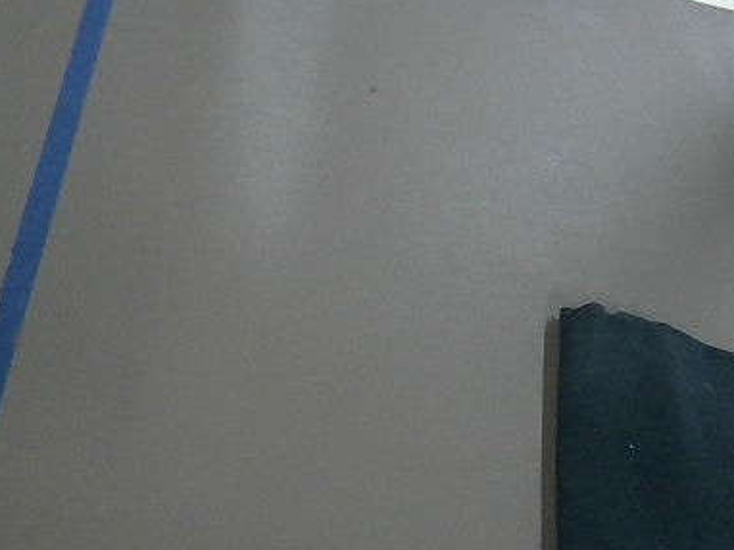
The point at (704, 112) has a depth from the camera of 47 cm.
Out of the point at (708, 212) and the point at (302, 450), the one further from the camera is the point at (708, 212).
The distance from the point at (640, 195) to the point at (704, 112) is 7 cm.
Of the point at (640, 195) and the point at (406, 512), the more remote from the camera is the point at (640, 195).
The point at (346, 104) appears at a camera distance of 41 cm.
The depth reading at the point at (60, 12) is 39 cm.
